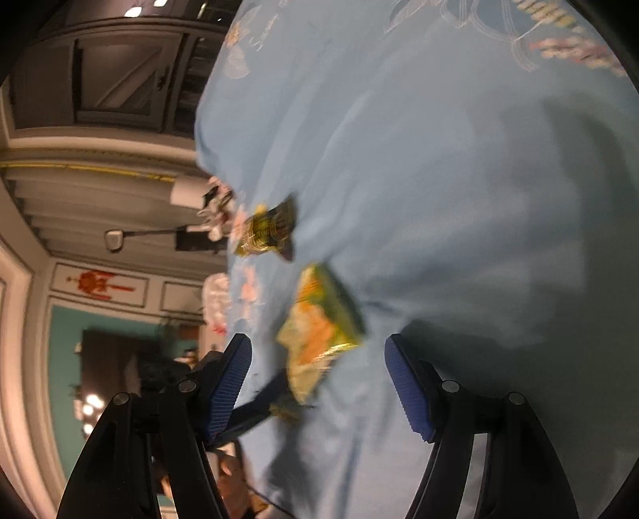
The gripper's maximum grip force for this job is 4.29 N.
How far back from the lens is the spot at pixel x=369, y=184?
Approximately 6.3 inches.
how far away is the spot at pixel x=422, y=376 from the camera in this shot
Approximately 3.1 inches.
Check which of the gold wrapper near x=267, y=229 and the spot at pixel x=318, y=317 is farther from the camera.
The gold wrapper near x=267, y=229.
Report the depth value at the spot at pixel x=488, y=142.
Approximately 3.2 inches.
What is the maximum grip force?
The maximum grip force is 4.29 N.
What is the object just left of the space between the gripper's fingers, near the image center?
A yellow and orange shiny packet
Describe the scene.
The view is turned sideways and shows a light blue, patterned cloth surface with two shiny packets on it. Two black gripper fingers with blue pads reach in from the bottom edge. Behind the cloth are a dark wooden cabinet or door, pale walls and a teal area with bright lights.
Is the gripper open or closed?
The gripper is open.
